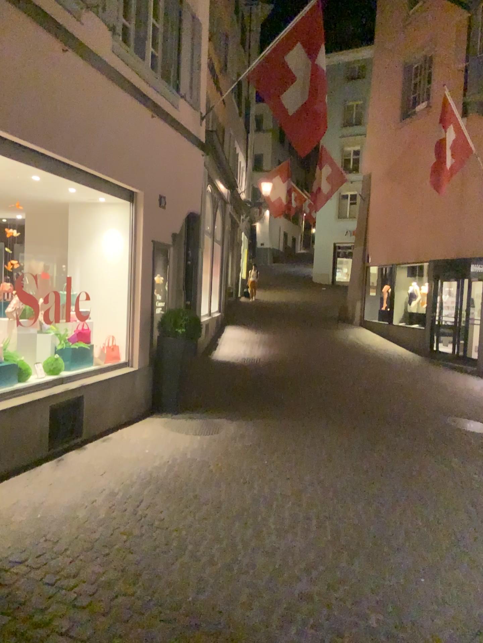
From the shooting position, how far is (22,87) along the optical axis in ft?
13.7

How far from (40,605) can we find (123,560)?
0.62m

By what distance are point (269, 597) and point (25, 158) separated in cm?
365

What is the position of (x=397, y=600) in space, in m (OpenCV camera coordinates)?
(0.94, 1.72, 3.22)

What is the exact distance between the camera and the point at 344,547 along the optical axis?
3773 mm

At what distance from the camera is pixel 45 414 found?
4.68 meters

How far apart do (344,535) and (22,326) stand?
10.4ft

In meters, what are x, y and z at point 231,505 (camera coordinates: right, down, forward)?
(-0.07, 1.50, 4.22)

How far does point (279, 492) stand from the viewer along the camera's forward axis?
15.0 ft

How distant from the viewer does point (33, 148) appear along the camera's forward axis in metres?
4.30

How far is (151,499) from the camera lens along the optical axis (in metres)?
4.11

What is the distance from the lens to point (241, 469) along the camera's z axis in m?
5.00

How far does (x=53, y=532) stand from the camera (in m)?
3.38

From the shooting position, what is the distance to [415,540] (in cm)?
413

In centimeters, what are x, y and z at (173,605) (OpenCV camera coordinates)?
(-35, 151, 278)
